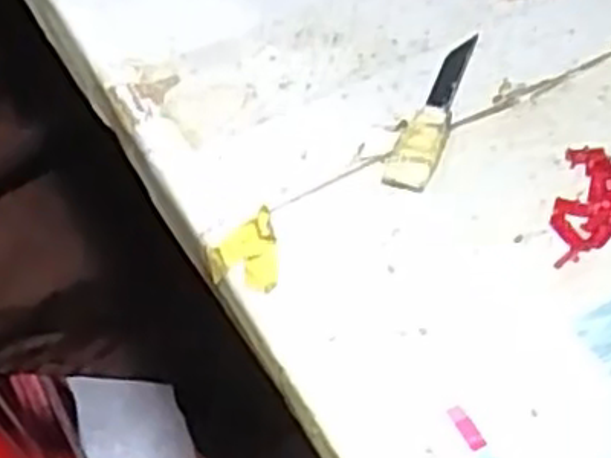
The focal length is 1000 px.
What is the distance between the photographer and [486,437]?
258mm

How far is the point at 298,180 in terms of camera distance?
32.9cm

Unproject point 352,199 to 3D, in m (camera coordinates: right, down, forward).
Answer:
(0.015, -0.010, 0.321)

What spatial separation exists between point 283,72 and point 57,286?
28.3 cm

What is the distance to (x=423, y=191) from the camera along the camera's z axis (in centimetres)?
31.9

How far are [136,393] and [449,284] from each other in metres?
0.884

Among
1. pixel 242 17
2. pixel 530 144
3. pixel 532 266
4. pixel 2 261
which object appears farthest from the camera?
pixel 2 261

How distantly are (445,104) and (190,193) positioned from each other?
9.1cm

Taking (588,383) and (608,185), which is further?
(608,185)

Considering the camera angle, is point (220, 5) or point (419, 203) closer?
point (419, 203)

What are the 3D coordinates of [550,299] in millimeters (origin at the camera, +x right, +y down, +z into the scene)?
(71, 20, 285)

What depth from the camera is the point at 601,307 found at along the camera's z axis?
0.282 meters

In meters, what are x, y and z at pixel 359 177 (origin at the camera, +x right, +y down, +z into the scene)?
(0.018, -0.017, 0.326)

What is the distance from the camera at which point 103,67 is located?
38.3 cm

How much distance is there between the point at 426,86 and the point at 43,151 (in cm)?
35.1

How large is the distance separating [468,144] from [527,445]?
11.4cm

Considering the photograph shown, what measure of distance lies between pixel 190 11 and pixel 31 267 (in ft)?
0.828

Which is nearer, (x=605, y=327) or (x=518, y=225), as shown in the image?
(x=605, y=327)

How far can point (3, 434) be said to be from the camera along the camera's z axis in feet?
2.521

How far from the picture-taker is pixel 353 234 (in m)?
0.311

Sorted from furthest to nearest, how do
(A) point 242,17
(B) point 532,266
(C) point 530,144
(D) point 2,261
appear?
(D) point 2,261 → (A) point 242,17 → (C) point 530,144 → (B) point 532,266

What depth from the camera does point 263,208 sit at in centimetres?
32.1

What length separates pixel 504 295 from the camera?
0.290 m
